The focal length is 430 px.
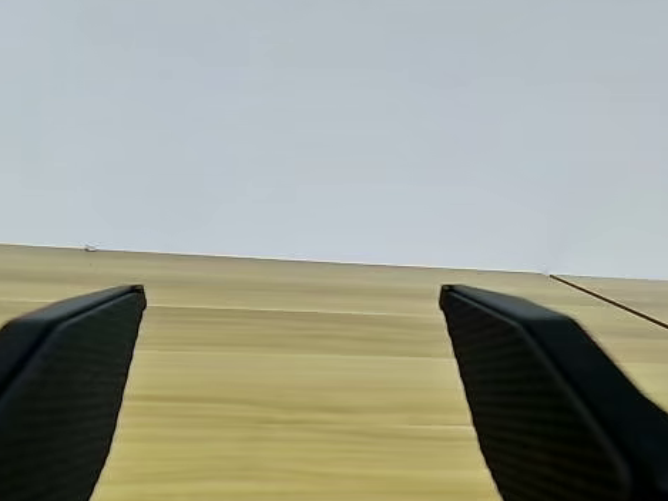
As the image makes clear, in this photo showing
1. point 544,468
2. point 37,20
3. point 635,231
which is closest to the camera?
point 544,468

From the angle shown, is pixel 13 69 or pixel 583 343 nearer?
pixel 583 343

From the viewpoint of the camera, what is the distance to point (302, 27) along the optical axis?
60.6 centimetres

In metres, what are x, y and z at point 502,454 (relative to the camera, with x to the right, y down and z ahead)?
(0.030, 0.037, 0.080)

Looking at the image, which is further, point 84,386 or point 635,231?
point 635,231

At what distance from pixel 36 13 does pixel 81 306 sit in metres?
0.685

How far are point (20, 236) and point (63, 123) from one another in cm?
19.6

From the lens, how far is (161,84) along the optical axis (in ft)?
1.970

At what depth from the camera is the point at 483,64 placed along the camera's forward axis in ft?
2.170

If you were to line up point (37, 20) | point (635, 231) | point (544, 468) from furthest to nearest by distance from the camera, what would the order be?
point (635, 231), point (37, 20), point (544, 468)

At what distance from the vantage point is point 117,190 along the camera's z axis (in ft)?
2.079

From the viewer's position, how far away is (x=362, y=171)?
682mm

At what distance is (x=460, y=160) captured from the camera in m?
0.700

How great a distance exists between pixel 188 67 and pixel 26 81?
230 mm

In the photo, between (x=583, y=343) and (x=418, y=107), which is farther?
(x=418, y=107)

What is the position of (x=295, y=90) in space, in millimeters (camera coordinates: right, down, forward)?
(-57, -234, 630)

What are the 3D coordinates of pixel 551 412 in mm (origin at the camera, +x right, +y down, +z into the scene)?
(31, 24, 66)

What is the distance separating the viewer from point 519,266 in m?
0.781

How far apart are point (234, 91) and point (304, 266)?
0.306 metres

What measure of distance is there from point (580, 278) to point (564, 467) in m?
0.838

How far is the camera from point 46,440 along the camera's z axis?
0.201ft

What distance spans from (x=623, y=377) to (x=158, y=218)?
2.213ft

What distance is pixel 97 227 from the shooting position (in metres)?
0.648
